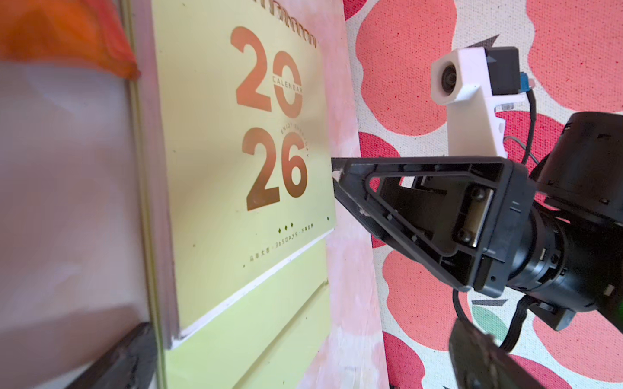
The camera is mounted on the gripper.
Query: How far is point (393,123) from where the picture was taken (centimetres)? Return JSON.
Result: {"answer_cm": 42.8}
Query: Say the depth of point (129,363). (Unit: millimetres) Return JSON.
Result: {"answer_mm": 81}
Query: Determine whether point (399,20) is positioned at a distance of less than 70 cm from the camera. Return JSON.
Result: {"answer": true}
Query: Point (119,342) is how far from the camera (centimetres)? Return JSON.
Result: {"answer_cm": 8.4}
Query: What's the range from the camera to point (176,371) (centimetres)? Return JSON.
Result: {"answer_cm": 10.6}
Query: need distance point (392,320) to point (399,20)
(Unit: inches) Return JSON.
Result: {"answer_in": 17.8}
